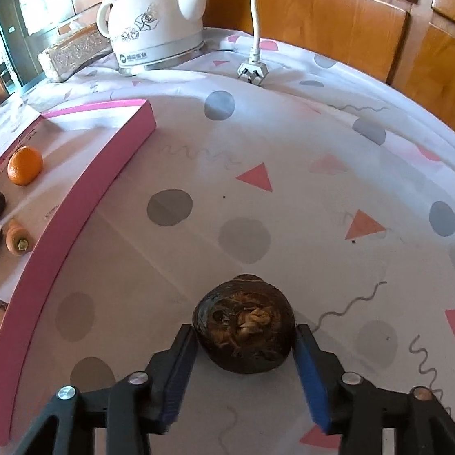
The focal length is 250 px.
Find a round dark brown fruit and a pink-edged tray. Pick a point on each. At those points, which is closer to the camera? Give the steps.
Round dark brown fruit: pixel (243, 321), depth: about 10.6 cm
Pink-edged tray: pixel (87, 143), depth: about 19.3 cm
Depths: 10.6 < 19.3
Answer: round dark brown fruit
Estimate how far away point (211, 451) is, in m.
0.101
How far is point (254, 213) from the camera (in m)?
0.160
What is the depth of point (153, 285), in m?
0.137
